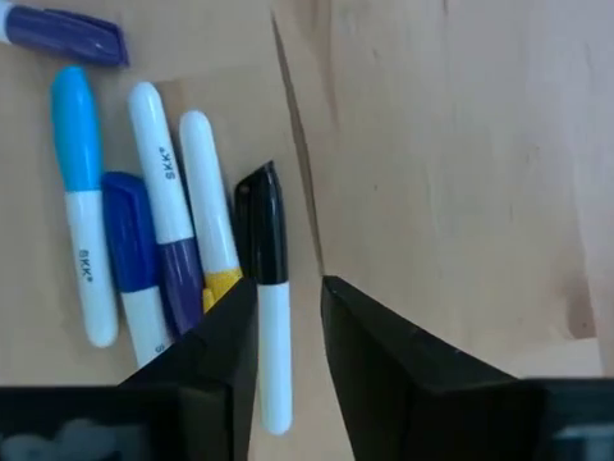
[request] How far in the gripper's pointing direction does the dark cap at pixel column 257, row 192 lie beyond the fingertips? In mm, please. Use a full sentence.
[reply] The approach depth from the fingertips to the dark cap at pixel column 257, row 192 is about 30 millimetres.
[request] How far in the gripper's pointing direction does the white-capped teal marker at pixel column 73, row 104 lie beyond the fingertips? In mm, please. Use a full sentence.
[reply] The approach depth from the fingertips to the white-capped teal marker at pixel column 73, row 104 is about 37 millimetres.
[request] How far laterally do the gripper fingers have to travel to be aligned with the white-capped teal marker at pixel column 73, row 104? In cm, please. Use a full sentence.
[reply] Measured sideways from the fingers, the position of the white-capped teal marker at pixel column 73, row 104 is 6.7 centimetres to the left.
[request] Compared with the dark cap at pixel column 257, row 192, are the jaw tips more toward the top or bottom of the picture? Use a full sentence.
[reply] The jaw tips are nearer the bottom of the picture than the dark cap at pixel column 257, row 192.
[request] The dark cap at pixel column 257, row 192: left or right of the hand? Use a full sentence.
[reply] To reach the dark cap at pixel column 257, row 192, the hand has to go left.
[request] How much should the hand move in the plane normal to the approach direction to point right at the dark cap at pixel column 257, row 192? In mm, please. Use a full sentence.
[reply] The in-plane displacement from the gripper axis to the dark cap at pixel column 257, row 192 amounts to 10 millimetres to the left and 21 millimetres up.
